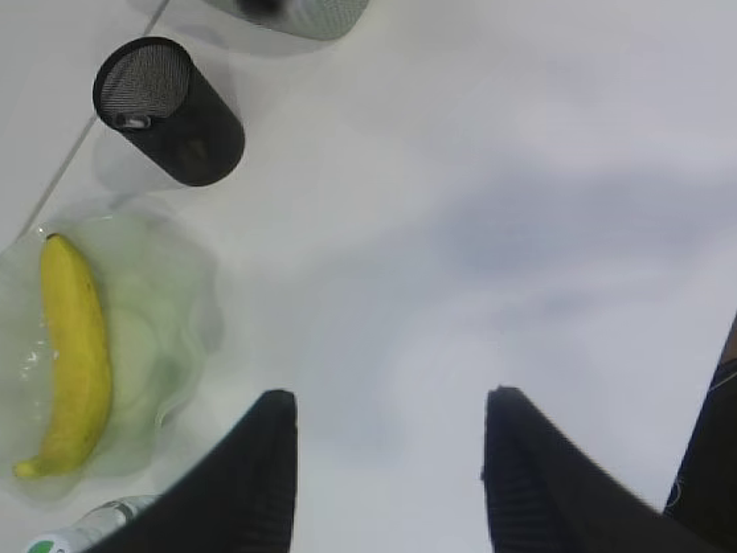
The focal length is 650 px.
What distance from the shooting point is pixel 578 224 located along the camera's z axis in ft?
1.635

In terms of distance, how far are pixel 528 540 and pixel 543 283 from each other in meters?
0.417

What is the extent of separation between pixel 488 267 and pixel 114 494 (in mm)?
342

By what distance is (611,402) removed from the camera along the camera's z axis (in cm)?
46.1

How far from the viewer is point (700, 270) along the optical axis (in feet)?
1.548

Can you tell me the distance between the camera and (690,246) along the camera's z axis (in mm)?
478

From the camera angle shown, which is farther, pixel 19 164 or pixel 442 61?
pixel 19 164

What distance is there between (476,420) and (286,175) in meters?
0.259

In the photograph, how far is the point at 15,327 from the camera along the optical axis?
0.546 meters

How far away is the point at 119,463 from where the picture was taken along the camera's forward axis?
0.506 m

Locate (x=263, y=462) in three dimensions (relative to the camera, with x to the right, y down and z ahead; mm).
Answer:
(-15, 27, 94)

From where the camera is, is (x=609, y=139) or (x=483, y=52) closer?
(x=609, y=139)

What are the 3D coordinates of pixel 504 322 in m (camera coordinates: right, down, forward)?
(0.103, 0.034, 0.490)

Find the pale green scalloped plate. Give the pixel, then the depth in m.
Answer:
(172, 299), 0.547 m

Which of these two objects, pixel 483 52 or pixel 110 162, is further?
pixel 110 162

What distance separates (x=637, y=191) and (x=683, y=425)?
17.4 cm

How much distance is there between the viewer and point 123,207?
58.7 centimetres

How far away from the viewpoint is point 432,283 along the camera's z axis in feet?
1.673
